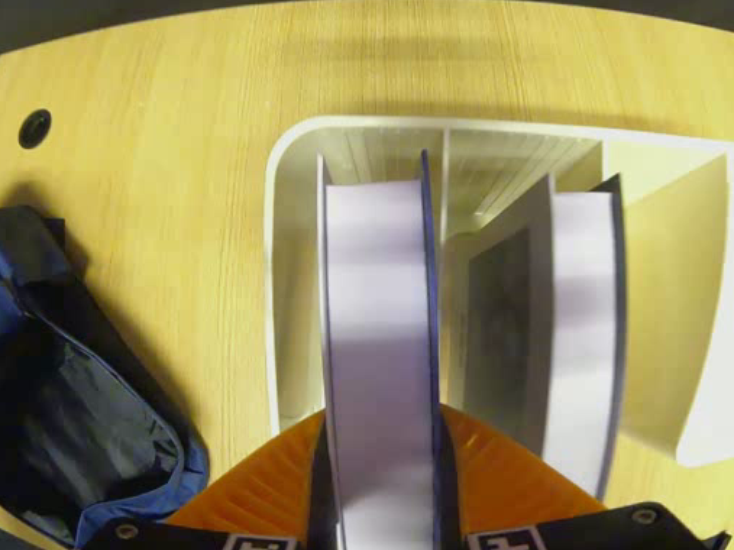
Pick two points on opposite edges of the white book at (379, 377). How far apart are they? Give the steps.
True size ~ 3.5 cm
Edge pixels: (324, 379), (436, 375)
Size in the image = sqrt((436 - 324)**2 + (379 - 375)**2) = 112 px
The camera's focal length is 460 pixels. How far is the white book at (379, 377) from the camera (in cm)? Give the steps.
Distance from the camera = focal length * true size / size in the image = 460 * 3.5 / 112 = 14.4 cm
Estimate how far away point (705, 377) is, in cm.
20.6
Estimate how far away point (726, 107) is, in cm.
39.2
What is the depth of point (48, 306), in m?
0.331
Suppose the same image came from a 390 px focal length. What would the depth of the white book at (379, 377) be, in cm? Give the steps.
Distance from the camera = focal length * true size / size in the image = 390 * 3.5 / 112 = 12.2 cm
